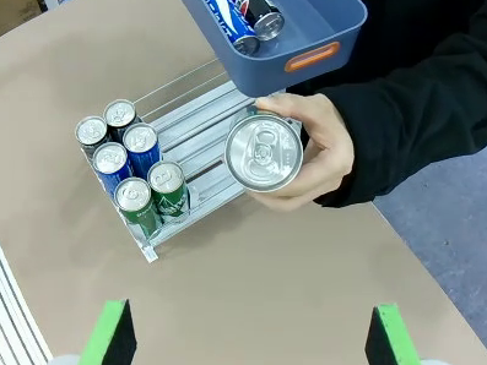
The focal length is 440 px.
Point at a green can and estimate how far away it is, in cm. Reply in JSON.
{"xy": [134, 199], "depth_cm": 59.7}
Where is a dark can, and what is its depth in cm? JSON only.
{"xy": [264, 17], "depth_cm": 57.2}
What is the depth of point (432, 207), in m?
1.77
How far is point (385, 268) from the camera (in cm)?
71.0
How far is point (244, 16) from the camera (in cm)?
58.9
